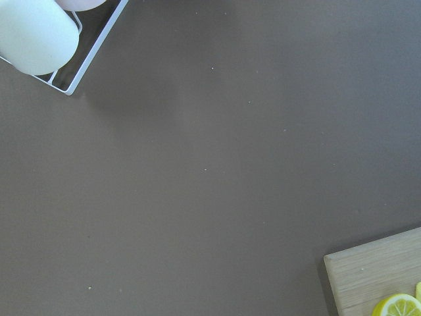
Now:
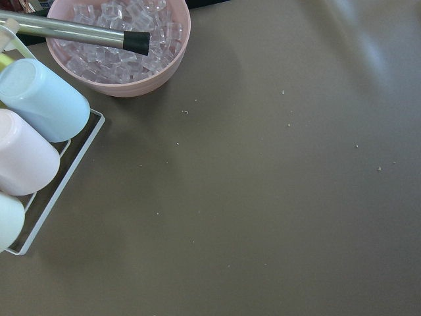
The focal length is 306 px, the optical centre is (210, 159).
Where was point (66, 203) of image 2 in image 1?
[114, 46]
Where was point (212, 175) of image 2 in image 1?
[276, 32]
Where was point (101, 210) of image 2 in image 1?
[152, 58]
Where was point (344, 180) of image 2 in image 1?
[420, 54]
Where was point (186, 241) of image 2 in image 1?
[242, 100]
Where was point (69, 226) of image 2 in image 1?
[117, 71]
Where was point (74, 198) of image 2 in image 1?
[122, 41]
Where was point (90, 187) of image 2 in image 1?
[140, 32]
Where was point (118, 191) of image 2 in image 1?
[170, 39]
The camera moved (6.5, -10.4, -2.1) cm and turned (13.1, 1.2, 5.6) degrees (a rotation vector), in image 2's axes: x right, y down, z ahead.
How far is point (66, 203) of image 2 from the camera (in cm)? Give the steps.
Same point in image 1: (114, 46)
Lens distortion: small
Without the rotation = (114, 46) rotated by (-13.1, -1.2, -5.6) degrees = (105, 129)
Parallax in y = 129 − 203 = -74 px
Pixels from centre = 129 − 159 = -30 px
Depth = (focal length × move down − pixels from centre × move ahead) / parallax = (306 × (-10.4) − (-30) × (-2.1)) / (-74) = (-3182.4 − 63) / (-74) = -3245.4 / (-74) = 43.9 cm
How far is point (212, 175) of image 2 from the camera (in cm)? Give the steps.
Same point in image 1: (276, 32)
Lens distortion: small
Without the rotation = (276, 32) rotated by (-13.1, -1.2, -5.6) degrees = (257, 103)
Parallax in y = 103 − 175 = -72 px
Pixels from centre = 103 − 159 = -56 px
Depth = (focal length × move down − pixels from centre × move ahead) / parallax = (306 × (-10.4) − (-56) × (-2.1)) / (-72) = (-3182.4 − 117.6) / (-72) = -3300 / (-72) = 45.8 cm
